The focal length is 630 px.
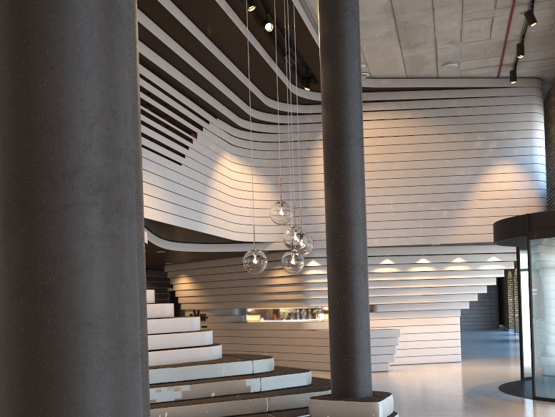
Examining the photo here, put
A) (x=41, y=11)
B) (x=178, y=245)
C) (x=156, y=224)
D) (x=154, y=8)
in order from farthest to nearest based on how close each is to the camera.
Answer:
(x=178, y=245), (x=156, y=224), (x=154, y=8), (x=41, y=11)

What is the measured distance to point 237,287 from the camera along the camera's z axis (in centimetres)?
1561

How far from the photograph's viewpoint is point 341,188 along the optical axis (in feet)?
18.8

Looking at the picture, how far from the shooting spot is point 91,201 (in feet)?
4.72

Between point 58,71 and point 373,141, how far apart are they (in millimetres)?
12762

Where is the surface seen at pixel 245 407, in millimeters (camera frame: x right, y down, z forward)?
(-346, 2137, 6583)

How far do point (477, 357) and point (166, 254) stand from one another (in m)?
8.29

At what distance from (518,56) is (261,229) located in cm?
587

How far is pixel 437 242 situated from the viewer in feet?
44.4

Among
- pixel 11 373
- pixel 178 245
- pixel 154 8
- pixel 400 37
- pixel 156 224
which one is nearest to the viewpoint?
pixel 11 373

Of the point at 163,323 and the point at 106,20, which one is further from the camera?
the point at 163,323

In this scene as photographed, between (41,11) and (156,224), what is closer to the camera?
(41,11)

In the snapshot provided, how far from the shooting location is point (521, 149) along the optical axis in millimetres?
13747

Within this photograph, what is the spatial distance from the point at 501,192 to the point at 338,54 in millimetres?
8855

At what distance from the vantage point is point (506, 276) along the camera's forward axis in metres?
27.4

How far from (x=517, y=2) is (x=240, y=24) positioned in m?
4.36

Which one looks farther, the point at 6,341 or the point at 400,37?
the point at 400,37

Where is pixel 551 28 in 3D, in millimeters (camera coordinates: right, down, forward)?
(4713, -3056, 11533)

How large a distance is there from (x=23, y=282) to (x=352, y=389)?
14.8 ft

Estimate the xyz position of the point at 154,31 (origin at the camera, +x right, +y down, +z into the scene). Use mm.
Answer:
(-1739, -2469, 9295)

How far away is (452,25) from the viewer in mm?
11238

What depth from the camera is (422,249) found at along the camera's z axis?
14.2 metres

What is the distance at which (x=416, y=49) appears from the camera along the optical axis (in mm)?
12206
